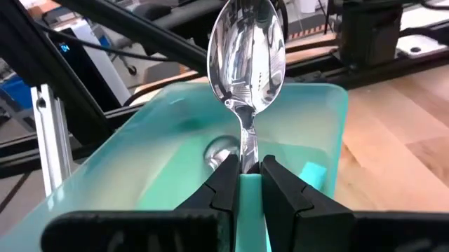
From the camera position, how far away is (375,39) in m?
0.249

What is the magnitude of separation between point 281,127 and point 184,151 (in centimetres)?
11.4

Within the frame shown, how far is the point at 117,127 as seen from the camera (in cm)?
32.5

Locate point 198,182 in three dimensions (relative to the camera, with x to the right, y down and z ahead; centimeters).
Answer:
(-2.8, 5.5, 22.6)

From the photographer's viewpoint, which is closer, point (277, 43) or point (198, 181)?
point (277, 43)

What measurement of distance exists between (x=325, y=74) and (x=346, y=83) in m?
0.029

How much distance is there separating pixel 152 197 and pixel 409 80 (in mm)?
321

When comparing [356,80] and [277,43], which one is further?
[356,80]

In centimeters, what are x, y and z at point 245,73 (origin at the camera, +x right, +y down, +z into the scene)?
(0.9, -2.6, 11.0)

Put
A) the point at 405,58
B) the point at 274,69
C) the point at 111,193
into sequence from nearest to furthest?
1. the point at 274,69
2. the point at 111,193
3. the point at 405,58

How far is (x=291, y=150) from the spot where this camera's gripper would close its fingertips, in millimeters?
129

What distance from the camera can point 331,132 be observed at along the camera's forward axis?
21.8 centimetres

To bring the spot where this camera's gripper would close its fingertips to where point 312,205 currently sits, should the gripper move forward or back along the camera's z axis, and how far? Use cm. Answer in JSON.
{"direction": "back", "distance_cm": 4.8}

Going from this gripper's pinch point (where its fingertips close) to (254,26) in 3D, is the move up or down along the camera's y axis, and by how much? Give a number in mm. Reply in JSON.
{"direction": "up", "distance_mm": 69}

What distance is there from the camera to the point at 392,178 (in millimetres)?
183

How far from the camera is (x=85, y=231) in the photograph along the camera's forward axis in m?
0.034

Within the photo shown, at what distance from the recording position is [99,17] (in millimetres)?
208

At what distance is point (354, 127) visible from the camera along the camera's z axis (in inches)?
9.29

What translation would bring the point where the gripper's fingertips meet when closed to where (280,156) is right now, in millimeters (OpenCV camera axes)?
(43, 10, 115)

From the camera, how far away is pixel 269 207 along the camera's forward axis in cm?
8.4

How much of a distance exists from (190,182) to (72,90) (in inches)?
6.70

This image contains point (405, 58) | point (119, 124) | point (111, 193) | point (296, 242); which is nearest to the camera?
point (296, 242)

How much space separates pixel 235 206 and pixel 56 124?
0.820 feet

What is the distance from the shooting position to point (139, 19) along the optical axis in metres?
0.217

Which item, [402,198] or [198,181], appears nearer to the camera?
[402,198]

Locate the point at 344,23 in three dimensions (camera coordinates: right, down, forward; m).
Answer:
(0.137, -0.122, 0.262)

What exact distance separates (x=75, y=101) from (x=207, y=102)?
15.1 centimetres
